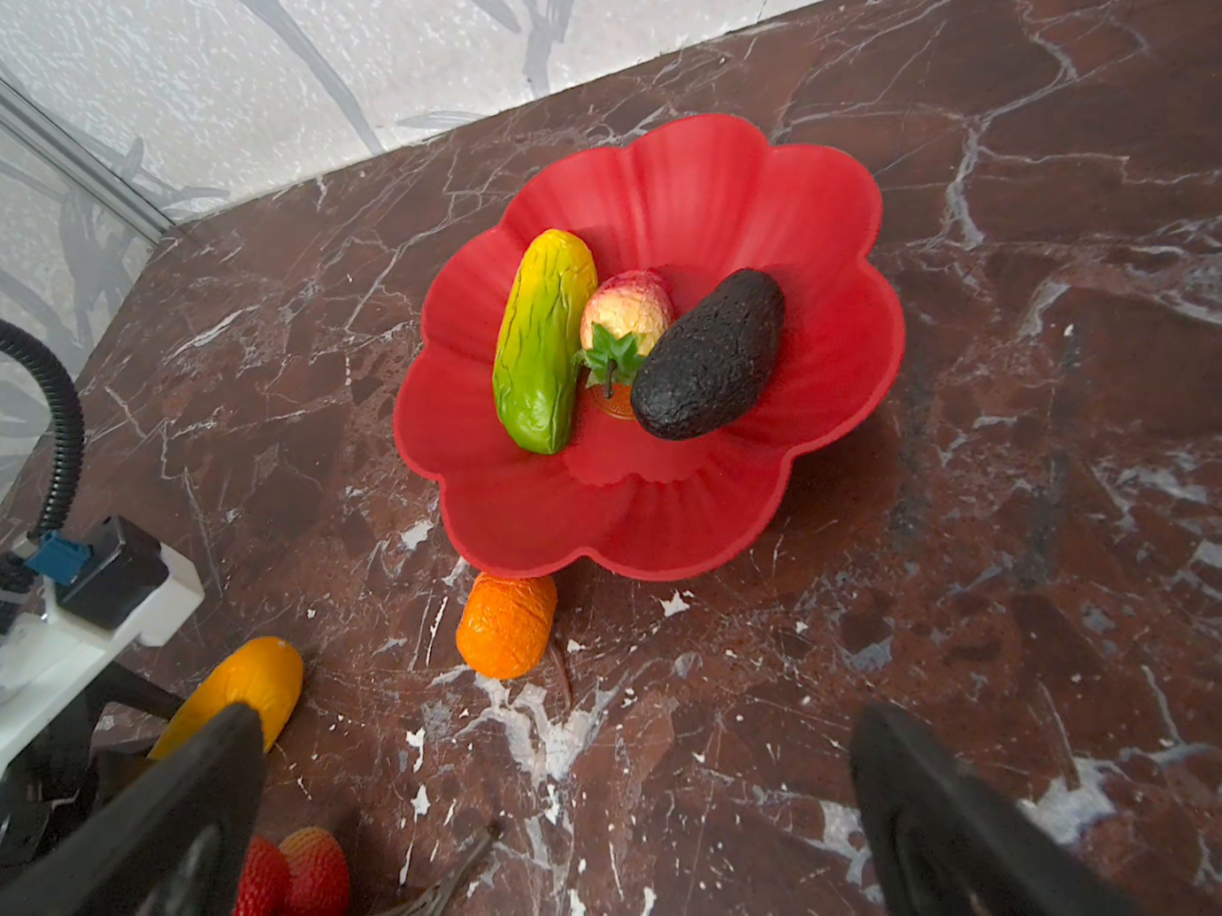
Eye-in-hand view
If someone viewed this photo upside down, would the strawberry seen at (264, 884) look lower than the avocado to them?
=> no
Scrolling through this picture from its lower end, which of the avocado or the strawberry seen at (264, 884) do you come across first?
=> the strawberry
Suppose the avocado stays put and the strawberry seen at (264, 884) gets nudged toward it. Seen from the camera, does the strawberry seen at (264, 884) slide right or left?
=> right
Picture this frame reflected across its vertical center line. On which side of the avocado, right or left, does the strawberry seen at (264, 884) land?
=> right
